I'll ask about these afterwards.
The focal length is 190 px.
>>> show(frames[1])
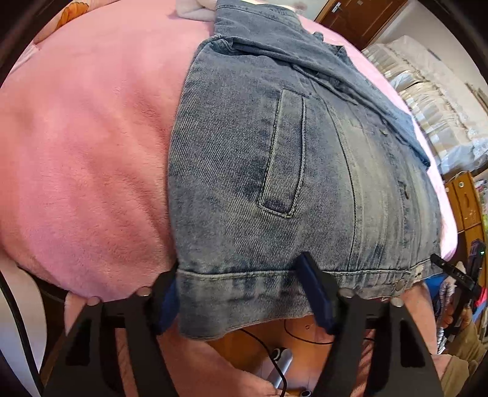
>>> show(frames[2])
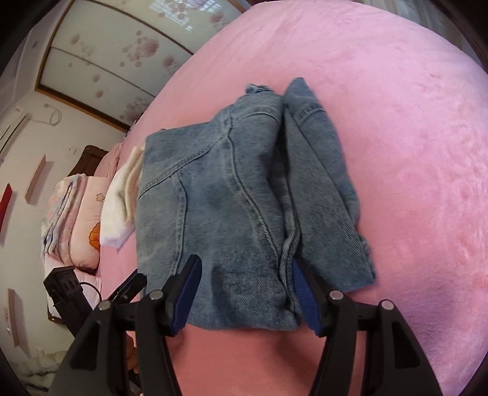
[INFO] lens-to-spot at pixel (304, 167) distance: 13.5 centimeters
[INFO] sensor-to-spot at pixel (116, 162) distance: 133.1 centimeters
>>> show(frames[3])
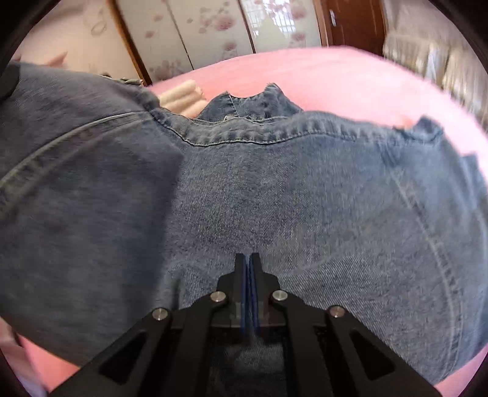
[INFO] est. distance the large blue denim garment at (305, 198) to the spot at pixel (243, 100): 21.2 centimeters
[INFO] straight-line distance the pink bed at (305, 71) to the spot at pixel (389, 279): 54.1 centimeters
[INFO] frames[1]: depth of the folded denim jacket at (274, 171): 10.4 centimeters
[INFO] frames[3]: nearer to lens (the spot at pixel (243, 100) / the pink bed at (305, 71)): The spot at pixel (243, 100)
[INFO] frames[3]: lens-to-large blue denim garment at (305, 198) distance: 13.4 centimeters
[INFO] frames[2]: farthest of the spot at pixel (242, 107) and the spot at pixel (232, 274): The spot at pixel (242, 107)
